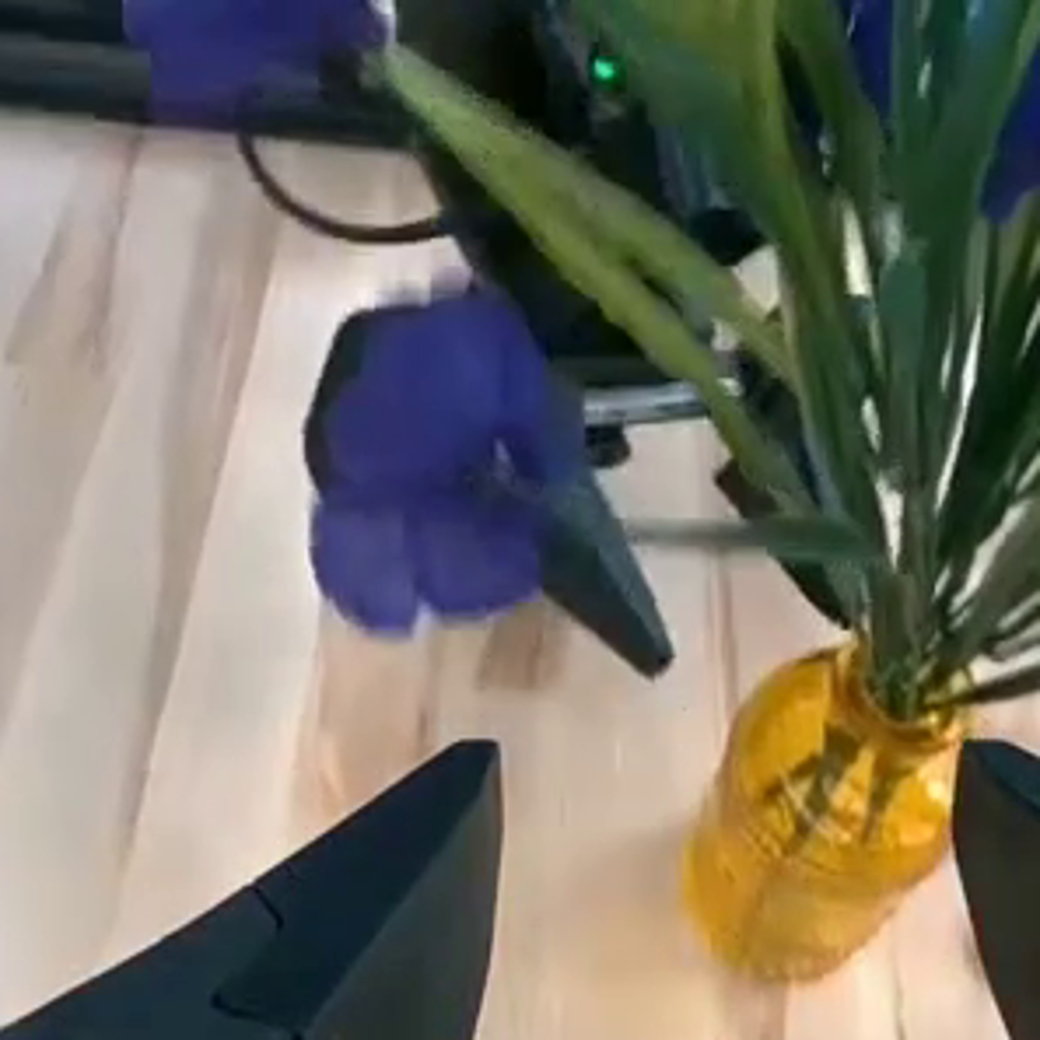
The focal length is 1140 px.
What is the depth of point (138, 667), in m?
0.37
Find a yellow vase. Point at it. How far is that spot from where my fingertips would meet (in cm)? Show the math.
Where the fingertips would meet: pixel (757, 801), depth ≈ 10.9 cm
Yellow vase: pixel (821, 831), depth ≈ 26.5 cm
Ahead = object depth − fingertip depth = 26.5 − 10.9 = 15.6 cm
Right of the fingertips ≈ 3.0 cm
Down from the fingertips ≈ 3.4 cm
Total distance = √(ahead² + right² + down²) = √(15.6² + 3.0² + 3.4²) = 16.2 cm
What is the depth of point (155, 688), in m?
0.37
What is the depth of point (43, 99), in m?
0.51
